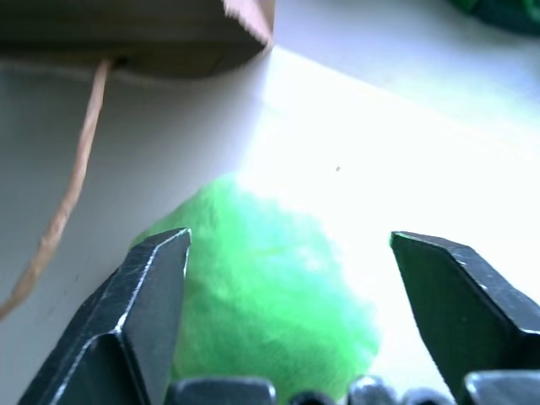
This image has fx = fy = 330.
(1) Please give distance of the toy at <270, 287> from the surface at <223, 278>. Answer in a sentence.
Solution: The vector from the toy at <270, 287> to the surface at <223, 278> has a length of 0.6 in.
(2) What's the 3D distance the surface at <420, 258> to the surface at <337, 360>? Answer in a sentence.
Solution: Measured point to point, the surface at <420, 258> and the surface at <337, 360> are 1.7 in apart.
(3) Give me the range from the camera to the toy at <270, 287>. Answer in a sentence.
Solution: The distance between the lens and the toy at <270, 287> is 4.2 in.
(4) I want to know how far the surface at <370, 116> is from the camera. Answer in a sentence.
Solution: Seen from the camera, the surface at <370, 116> lies at a depth of 7.5 in.
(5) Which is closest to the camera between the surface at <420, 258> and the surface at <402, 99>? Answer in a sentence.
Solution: Measured from the camera, the closer of the surface at <420, 258> and the surface at <402, 99> is the surface at <420, 258>.
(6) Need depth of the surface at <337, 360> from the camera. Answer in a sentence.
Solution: Along the camera's viewing axis, the surface at <337, 360> is 4.1 in out.
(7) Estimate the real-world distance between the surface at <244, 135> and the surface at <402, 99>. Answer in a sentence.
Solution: The 3D distance between the surface at <244, 135> and the surface at <402, 99> comes to 3.9 in.
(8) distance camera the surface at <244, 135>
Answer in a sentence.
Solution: Relative to the camera, the surface at <244, 135> sits at a depth of 7.0 in.
